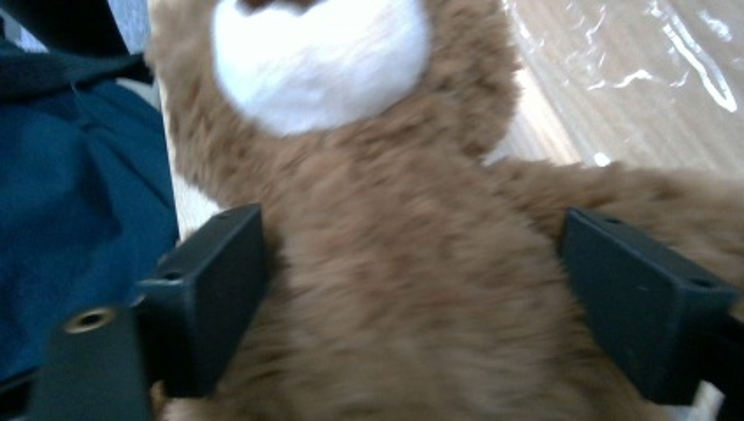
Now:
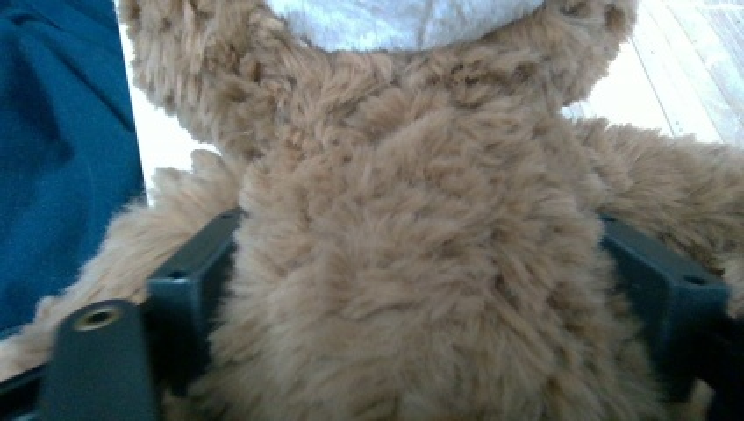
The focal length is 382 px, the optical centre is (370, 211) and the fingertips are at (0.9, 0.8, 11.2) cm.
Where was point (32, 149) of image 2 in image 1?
[91, 227]
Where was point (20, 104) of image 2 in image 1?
[85, 192]
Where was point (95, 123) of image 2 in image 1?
[141, 203]
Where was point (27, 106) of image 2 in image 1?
[90, 193]
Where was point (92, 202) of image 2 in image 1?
[135, 268]
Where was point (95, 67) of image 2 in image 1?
[143, 161]
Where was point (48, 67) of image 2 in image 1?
[107, 163]
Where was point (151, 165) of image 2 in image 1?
[184, 229]
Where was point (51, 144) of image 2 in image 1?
[106, 222]
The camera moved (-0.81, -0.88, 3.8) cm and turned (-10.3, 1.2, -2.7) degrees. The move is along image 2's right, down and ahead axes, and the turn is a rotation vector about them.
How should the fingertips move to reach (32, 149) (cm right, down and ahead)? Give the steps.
In image 1: (91, 227)
Lens distortion: small
Without the rotation = (91, 227) rotated by (10.3, -1.2, 2.7) degrees = (76, 144)
Shift in x = 76 − 32 = 44 px
Pixels from centre = 76 − 370 = -294 px
Depth = (focal length × move right − pixels from centre × move ahead) ÷ shift = (382 × (-0.81) − (-294) × 3.8) ÷ 44 = (-309.42 − (-1117.2)) ÷ 44 = 807.78 ÷ 44 = 18.4 cm
Right of the camera ≈ -16.5 cm
Down from the camera ≈ -3.0 cm
Offset = (right, down, depth) − fingertips = (-16.5, -3.0, 18.4) − (0.9, 0.8, 11.2) = (-17.4, -3.8, 7.2) cm
Between the fingers? no
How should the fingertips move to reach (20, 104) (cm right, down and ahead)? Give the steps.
In image 1: (85, 192)
Lens distortion: small
Without the rotation = (85, 192) rotated by (10.3, -1.2, 2.7) degrees = (67, 106)
Shift in x = 67 − 20 = 47 px
Pixels from centre = 67 − 370 = -303 px
Depth = (focal length × move right − pixels from centre × move ahead) ÷ shift = (382 × (-0.81) − (-303) × 3.8) ÷ 47 = (-309.42 − (-1151.4)) ÷ 47 = 841.98 ÷ 47 = 17.9 cm
Right of the camera ≈ -16.6 cm
Down from the camera ≈ -5.1 cm
Offset = (right, down, depth) − fingertips = (-16.6, -5.1, 17.9) − (0.9, 0.8, 11.2) = (-17.5, -5.9, 6.7) cm
Between the fingers? no
